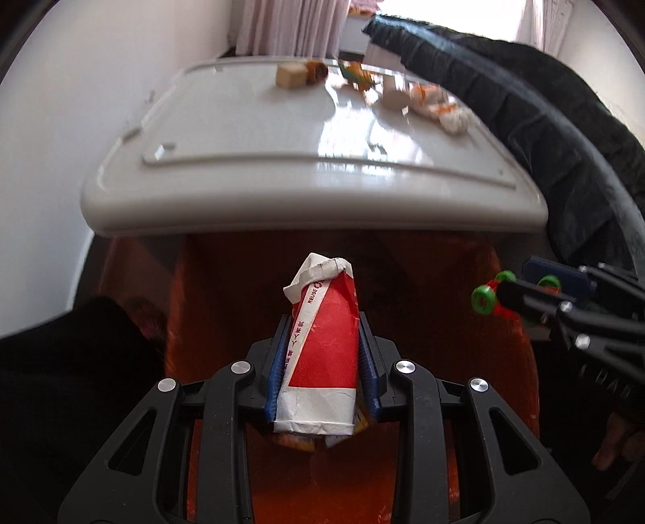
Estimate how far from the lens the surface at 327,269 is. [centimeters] About 11.1cm.
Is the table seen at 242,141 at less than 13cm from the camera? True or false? False.
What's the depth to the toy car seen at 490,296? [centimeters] About 12.5cm.
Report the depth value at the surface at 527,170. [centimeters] About 32.0cm.
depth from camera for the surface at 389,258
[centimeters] About 27.7cm.
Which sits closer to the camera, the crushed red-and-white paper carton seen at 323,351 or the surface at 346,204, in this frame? The crushed red-and-white paper carton seen at 323,351.
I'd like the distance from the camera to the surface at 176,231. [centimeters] About 17.5cm.
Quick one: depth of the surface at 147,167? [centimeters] About 18.4cm.
